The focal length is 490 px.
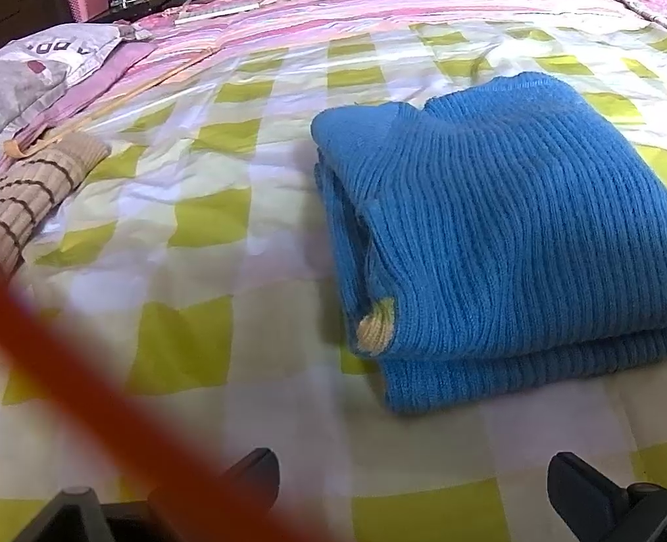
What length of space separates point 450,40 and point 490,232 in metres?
0.46

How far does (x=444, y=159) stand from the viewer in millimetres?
224

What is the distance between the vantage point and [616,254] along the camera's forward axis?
17.4 centimetres

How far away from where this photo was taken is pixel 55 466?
0.20m

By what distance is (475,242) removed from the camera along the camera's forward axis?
7.06 inches

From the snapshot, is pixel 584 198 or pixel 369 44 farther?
pixel 369 44

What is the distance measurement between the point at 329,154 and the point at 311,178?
2.86 inches

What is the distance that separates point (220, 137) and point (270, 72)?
17.6 cm

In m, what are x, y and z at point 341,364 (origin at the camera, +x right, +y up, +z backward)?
(0.003, -0.040, -0.209)

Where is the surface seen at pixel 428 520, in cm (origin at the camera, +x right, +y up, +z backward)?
(3.2, -8.8, -15.5)

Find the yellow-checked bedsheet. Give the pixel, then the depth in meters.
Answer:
(198,308), 0.253 meters

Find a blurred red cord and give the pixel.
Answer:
(79, 400)

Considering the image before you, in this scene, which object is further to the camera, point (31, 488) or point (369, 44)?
point (369, 44)

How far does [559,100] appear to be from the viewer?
0.919 feet

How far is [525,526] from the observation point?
14.6cm

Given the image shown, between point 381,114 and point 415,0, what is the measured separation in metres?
0.69

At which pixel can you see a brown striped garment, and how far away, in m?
[24,202], 0.340 m

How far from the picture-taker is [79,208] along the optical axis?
370 mm

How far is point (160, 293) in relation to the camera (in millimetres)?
266

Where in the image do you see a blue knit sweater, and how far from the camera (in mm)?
(508, 235), 180 mm

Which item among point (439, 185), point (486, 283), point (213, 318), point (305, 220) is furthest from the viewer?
point (305, 220)
